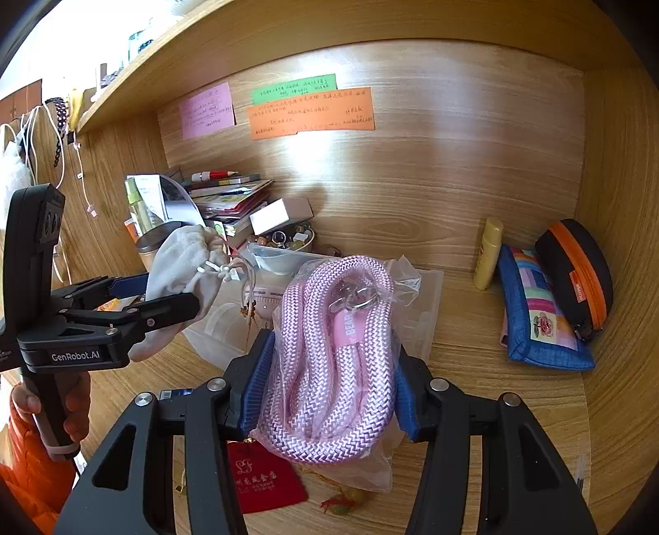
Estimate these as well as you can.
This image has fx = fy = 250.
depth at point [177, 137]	42.2cm.
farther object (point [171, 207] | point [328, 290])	Point [171, 207].
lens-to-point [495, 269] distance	29.8cm.
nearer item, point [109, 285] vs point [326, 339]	Point [326, 339].
